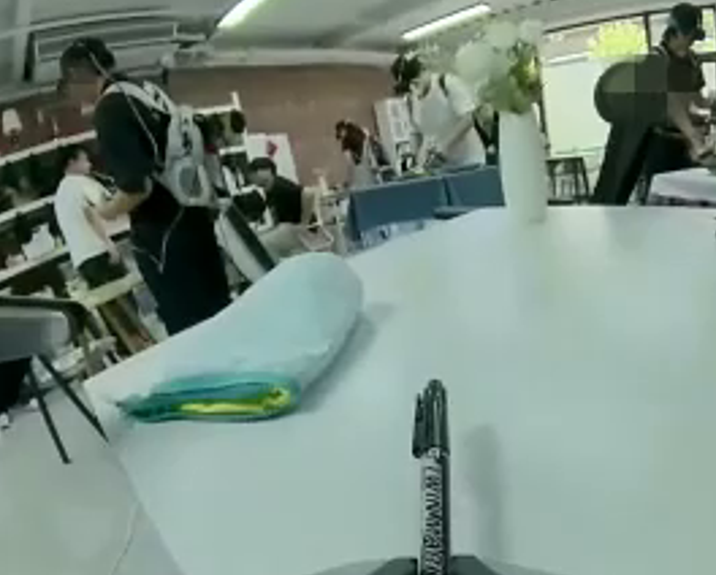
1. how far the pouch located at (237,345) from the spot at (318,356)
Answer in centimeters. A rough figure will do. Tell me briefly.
~6 centimetres
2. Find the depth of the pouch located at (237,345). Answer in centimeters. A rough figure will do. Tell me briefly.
The pouch located at (237,345) sits about 30 centimetres away.
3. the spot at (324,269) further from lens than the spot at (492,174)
No
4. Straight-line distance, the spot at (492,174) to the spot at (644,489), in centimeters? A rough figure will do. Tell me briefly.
approx 255 centimetres
